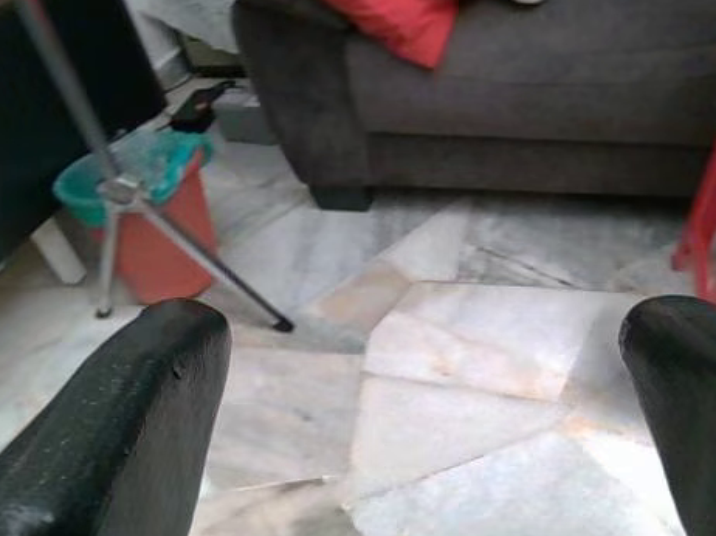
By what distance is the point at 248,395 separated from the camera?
1.095 metres

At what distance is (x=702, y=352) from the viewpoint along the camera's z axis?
0.253ft

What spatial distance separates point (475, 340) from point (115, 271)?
688 mm

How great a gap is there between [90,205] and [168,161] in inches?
5.98

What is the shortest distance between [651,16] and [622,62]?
0.078m

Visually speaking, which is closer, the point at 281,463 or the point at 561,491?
the point at 561,491

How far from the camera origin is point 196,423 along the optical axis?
0.283ft

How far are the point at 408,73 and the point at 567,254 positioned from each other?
454 mm

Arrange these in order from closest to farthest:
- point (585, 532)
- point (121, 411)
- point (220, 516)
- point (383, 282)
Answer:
1. point (121, 411)
2. point (585, 532)
3. point (220, 516)
4. point (383, 282)

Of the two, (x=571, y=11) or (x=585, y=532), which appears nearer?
(x=585, y=532)

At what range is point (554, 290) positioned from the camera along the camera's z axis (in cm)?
113.6

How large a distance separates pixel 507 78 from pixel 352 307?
0.494m

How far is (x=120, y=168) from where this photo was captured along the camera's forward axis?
1025mm

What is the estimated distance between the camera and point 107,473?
6.1cm

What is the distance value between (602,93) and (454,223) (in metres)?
0.419

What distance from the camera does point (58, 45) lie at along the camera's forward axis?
88.1 cm

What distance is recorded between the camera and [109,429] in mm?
64

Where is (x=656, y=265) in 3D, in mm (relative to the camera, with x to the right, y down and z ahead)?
(549, -4, 1138)

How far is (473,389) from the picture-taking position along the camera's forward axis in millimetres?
1008

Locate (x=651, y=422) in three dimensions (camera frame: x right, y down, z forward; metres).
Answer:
(0.045, 0.023, 0.093)

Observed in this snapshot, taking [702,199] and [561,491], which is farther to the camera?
[702,199]

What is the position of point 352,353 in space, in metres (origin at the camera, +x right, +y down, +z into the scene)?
(-0.010, 0.153, 1.118)

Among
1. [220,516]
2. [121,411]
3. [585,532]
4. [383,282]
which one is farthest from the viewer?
[383,282]
